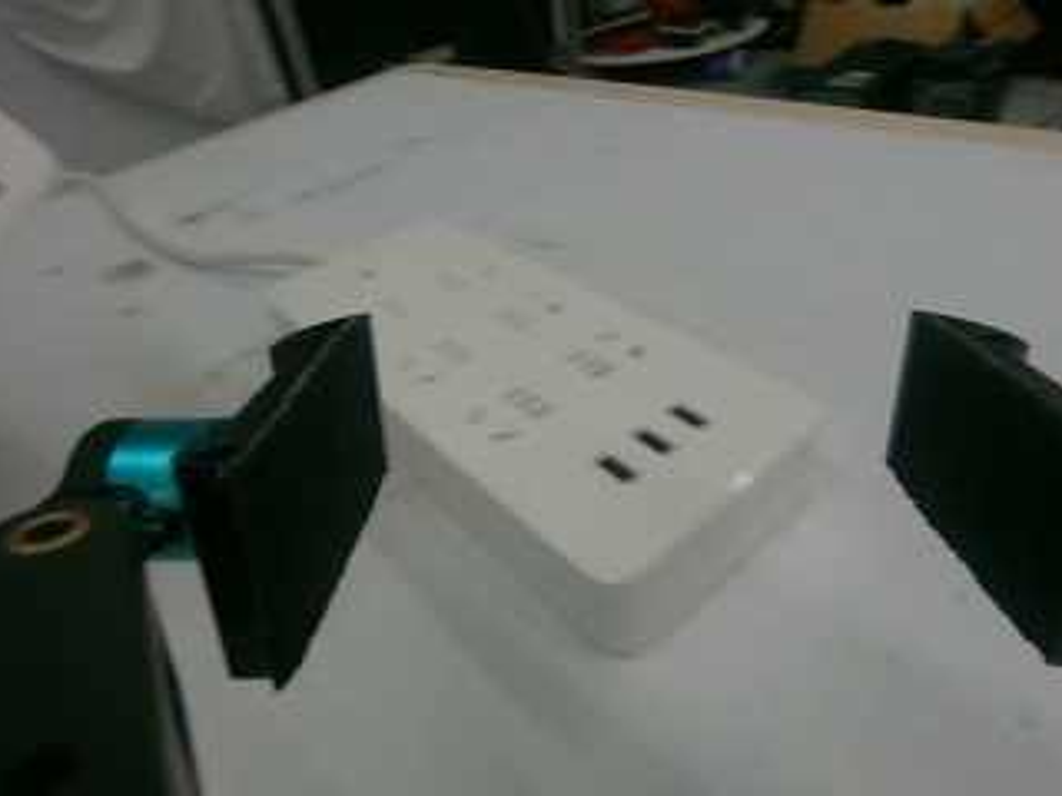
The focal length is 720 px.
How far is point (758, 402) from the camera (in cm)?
20.5
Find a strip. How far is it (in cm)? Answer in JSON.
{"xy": [542, 432], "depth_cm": 20.7}
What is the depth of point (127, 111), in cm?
117.9
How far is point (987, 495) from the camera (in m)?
0.091
